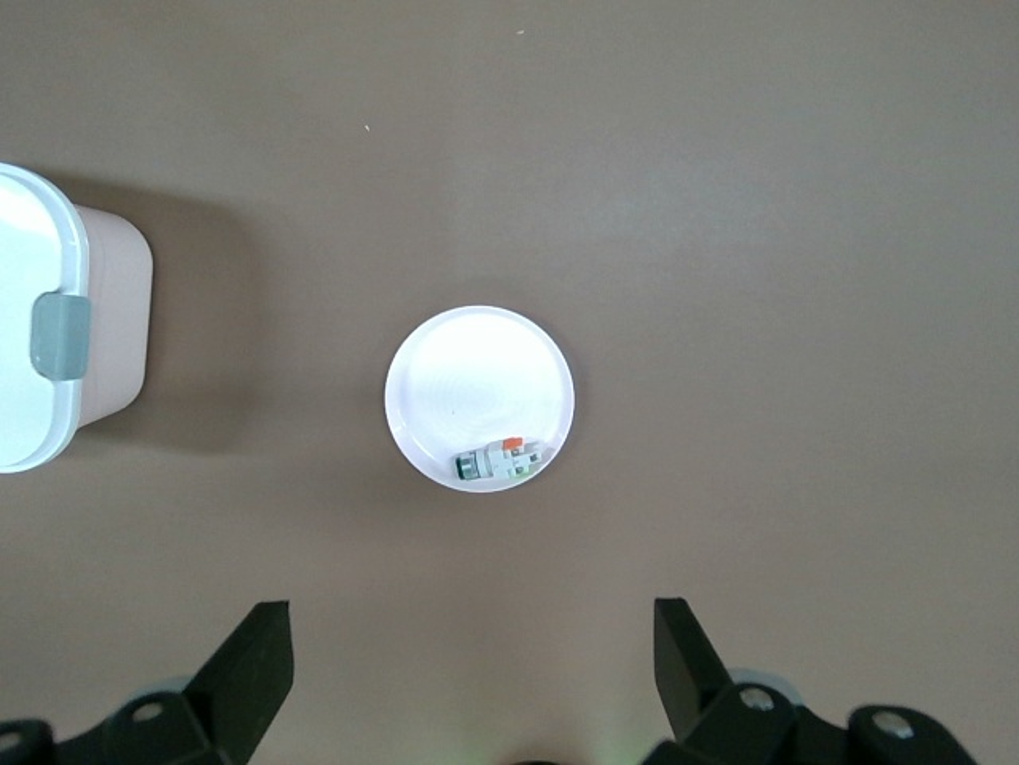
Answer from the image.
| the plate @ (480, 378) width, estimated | 7.3 inches |
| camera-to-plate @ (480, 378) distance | 24.1 inches |
